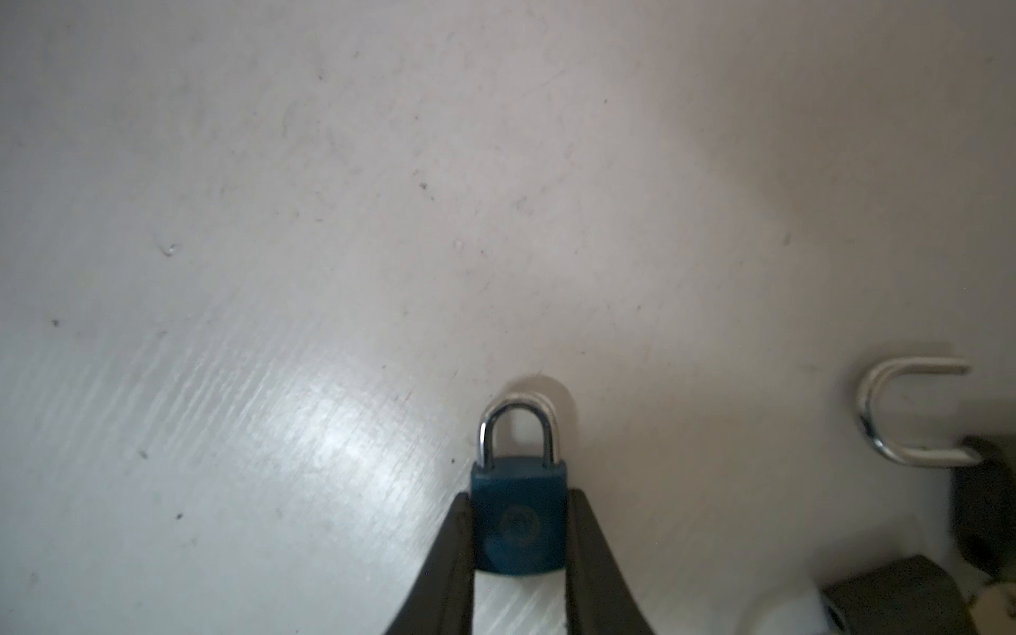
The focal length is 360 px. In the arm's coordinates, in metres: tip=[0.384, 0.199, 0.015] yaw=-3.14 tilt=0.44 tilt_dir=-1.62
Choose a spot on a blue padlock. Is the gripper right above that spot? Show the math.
Blue padlock: at (519, 514)
Where the gripper would land: (516, 511)
Offset right in the image ≈ 0.000 m
Offset up in the image ≈ 0.004 m
Image right, in the arm's axes = (cos(yaw), sin(yaw)) = (cos(-3.14), sin(-3.14)) = (-1.000, -0.002)
Image up, in the arm's axes = (-sin(yaw), cos(yaw)) = (0.002, -1.000)
Move = offset right * image right + offset up * image up = 0.000 * (-1.000, -0.002) + 0.004 * (0.002, -1.000) = (0.000, -0.004) m
Goal = tip + move = (0.384, 0.199) + (0.000, -0.004) = (0.384, 0.195) m
Length of the move = sqrt(0.000^2 + (-0.004)^2) = 0.004 m
Lined up (within 0.02 m)? 0.004 < 0.02, so yes
